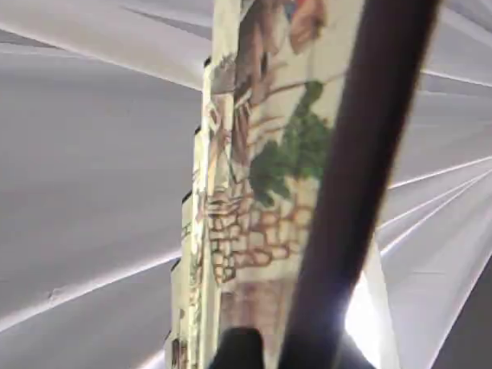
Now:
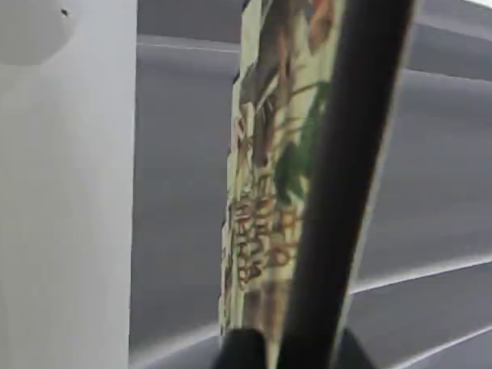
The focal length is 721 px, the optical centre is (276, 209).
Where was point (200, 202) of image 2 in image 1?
out of view
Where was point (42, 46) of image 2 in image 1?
out of view
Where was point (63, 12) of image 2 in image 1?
out of view
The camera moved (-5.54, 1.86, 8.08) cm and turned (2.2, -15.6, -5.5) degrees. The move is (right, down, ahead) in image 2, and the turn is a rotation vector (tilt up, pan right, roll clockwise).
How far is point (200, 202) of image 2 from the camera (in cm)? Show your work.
Same point in image 1: out of view, so can't triangulate
Depth by eye ≈ 138.8 cm
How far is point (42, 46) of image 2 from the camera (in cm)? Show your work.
Same point in image 1: out of view, so can't triangulate
Depth by eye ≈ 31.9 cm
